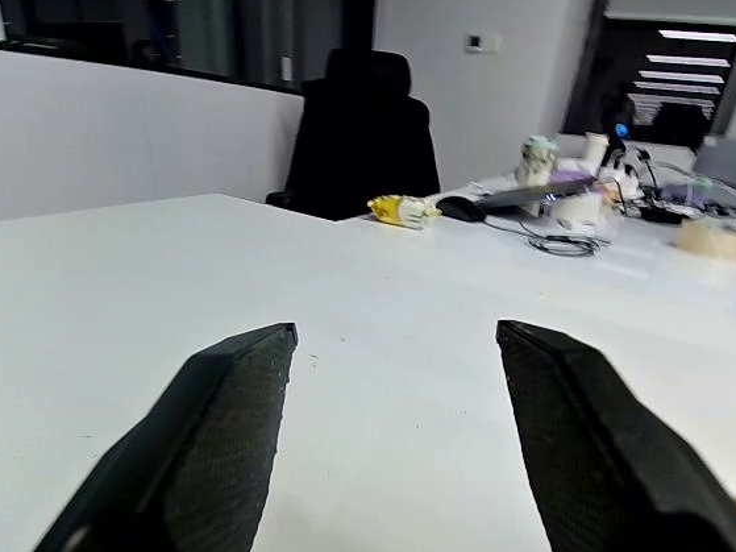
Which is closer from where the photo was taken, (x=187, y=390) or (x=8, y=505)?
(x=187, y=390)

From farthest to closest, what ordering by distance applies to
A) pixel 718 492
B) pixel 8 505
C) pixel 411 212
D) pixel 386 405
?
1. pixel 411 212
2. pixel 386 405
3. pixel 8 505
4. pixel 718 492

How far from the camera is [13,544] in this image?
0.129m

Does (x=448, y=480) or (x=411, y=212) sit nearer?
(x=448, y=480)

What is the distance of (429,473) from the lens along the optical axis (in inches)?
6.73

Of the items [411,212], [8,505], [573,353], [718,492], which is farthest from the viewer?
[411,212]

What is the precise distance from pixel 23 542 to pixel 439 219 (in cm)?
64.1

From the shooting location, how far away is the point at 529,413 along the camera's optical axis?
0.257 feet

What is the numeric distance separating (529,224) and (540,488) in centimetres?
71.9

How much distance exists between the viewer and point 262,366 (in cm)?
8.1

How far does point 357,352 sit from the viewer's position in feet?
0.862

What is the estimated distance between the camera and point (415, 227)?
1.993 feet

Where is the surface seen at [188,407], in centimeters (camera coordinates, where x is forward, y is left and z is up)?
(6.1, 2.8, -2.0)

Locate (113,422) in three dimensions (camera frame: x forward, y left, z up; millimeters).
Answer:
(187, 118, -68)

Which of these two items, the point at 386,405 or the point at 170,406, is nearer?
the point at 170,406

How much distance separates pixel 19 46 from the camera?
0.901 meters

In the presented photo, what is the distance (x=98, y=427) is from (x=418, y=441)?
0.487 feet

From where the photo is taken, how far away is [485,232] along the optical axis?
64.0 cm

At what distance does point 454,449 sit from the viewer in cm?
18.6

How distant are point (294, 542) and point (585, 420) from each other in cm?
12.3

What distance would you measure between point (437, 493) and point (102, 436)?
15.0 centimetres

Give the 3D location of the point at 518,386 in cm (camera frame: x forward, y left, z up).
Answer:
(8.6, -3.4, -2.5)

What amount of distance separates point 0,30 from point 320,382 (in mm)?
1120
